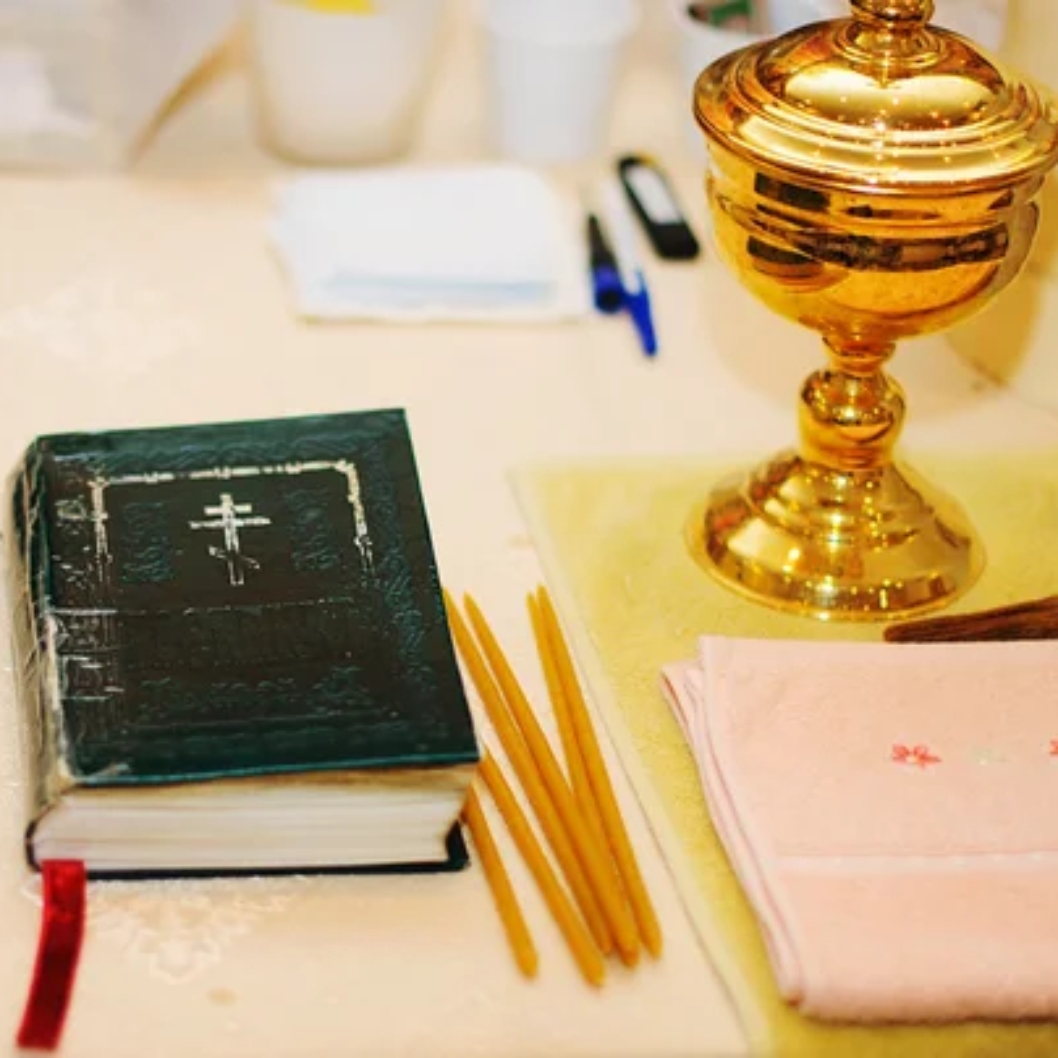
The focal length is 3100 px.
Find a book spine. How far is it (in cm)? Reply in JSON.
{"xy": [32, 640], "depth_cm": 95.7}
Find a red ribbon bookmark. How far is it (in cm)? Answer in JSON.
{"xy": [56, 954], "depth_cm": 89.0}
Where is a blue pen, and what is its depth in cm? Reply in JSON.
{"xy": [629, 265], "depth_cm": 124.4}
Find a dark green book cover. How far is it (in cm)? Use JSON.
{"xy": [229, 606], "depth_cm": 95.5}
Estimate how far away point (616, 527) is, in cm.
108.9
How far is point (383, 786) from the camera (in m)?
0.905
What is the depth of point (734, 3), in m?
1.319
